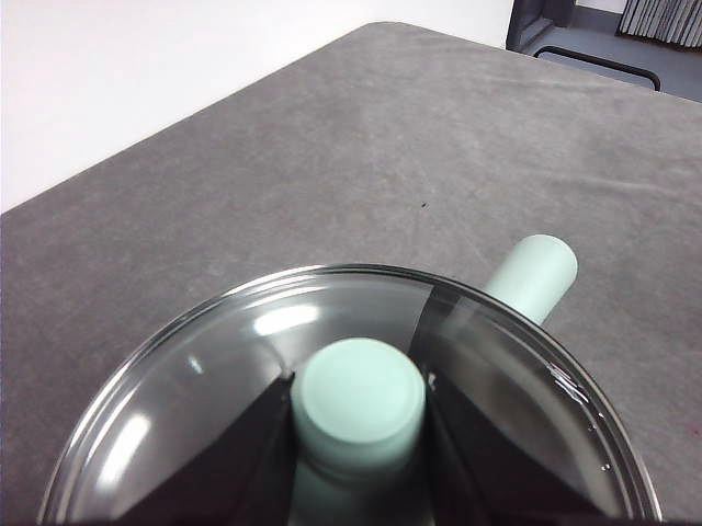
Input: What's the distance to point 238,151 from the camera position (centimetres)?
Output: 50.1 cm.
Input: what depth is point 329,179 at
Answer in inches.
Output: 18.6 in.
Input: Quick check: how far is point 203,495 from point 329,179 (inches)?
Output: 16.4 in.
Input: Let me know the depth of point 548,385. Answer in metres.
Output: 0.169 m.
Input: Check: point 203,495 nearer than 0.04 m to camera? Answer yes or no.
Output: No.
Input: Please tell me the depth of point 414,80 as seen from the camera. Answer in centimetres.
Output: 62.1 cm.
